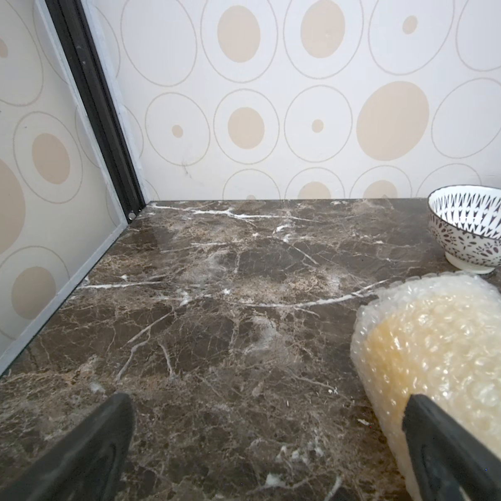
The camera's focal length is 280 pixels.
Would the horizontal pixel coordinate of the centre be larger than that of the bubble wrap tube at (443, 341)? no
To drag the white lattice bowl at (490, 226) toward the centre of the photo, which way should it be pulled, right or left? left
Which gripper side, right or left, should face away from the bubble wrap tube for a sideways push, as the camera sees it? left
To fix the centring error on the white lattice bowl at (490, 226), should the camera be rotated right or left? right
